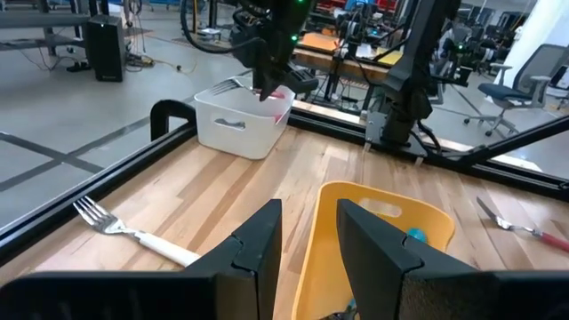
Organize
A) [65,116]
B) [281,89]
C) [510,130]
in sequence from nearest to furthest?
[281,89] → [65,116] → [510,130]

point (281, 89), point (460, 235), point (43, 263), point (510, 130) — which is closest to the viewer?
point (43, 263)

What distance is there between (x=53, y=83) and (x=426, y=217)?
356.9 cm

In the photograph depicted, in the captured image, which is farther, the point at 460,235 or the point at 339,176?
the point at 339,176

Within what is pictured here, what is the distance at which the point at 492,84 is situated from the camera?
10.928ft

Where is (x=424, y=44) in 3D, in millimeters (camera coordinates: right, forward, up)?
(247, 511, 212)

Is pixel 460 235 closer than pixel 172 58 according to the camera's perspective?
Yes

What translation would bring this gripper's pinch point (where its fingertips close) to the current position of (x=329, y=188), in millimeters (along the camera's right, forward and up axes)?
(37, 205, -9)

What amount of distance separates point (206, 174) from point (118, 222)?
13.9cm

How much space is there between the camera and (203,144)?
492 millimetres

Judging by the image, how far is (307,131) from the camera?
0.63m

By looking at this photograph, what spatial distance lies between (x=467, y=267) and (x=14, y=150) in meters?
2.47

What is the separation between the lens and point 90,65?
3.26 metres

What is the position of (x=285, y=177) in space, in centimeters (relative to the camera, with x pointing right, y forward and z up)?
(-0.1, 45.9, -2.4)

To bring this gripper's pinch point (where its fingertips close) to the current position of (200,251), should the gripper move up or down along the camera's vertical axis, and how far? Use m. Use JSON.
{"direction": "down", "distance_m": 0.075}

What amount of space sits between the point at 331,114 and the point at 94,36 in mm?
3244

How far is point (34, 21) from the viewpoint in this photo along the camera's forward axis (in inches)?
110.43

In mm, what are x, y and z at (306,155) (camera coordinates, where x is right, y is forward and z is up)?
(37, 533, 13)

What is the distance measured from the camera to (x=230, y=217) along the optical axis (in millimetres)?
358

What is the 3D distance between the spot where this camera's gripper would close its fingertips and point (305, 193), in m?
0.32

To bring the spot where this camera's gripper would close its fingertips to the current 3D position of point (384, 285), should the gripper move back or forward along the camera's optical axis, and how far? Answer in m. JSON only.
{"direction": "back", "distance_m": 0.041}

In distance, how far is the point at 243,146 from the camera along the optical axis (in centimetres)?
47.2

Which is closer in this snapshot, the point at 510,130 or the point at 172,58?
the point at 510,130

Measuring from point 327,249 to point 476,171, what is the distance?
1.380 ft

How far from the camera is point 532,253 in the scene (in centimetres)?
39.9

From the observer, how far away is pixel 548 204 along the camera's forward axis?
1.750ft

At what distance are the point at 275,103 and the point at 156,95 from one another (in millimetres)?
2756
